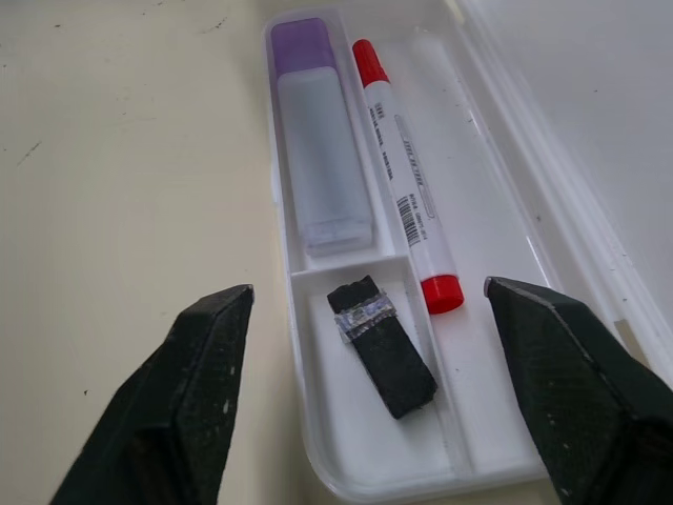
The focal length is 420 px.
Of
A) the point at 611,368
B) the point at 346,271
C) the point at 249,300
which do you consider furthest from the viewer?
the point at 346,271

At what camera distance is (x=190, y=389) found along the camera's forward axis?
0.06m

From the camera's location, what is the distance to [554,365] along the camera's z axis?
0.07 meters

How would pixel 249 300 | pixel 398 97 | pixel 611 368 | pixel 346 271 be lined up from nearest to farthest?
pixel 611 368 → pixel 249 300 → pixel 346 271 → pixel 398 97

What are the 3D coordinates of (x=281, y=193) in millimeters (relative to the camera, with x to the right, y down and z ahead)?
(-19, -23, 164)

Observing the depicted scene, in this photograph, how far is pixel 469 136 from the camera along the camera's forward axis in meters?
0.17

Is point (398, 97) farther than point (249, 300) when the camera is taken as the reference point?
Yes

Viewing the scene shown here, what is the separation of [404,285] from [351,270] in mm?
19

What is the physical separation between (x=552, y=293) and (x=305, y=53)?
0.464 ft

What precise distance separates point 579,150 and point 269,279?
0.13m

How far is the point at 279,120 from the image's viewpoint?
6.97 inches

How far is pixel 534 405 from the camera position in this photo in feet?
0.26

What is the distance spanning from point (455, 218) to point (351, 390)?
0.239 feet

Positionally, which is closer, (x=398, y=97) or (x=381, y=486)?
(x=381, y=486)

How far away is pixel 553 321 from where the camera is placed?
7.3 cm

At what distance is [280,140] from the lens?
0.17m

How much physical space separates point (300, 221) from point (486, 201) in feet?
0.23

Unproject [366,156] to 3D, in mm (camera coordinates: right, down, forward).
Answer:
(14, -38, 165)

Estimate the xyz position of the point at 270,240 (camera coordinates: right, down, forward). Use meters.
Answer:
(-0.022, -0.004, 0.154)

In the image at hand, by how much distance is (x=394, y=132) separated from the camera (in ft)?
0.52

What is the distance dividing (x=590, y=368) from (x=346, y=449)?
0.247ft

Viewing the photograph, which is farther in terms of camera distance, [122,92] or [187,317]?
[122,92]

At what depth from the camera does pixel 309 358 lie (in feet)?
0.43
